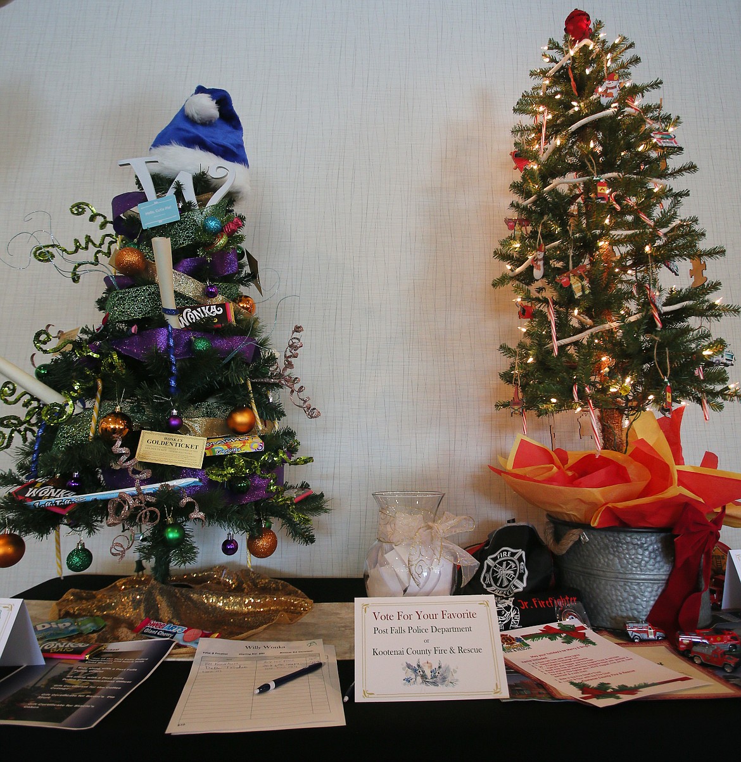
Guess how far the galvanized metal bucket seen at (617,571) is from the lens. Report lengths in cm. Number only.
98.4

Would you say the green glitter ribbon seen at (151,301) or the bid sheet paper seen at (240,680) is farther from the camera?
green glitter ribbon

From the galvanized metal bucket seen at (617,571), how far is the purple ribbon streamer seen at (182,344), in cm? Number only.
77.1

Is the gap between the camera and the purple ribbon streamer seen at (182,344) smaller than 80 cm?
No

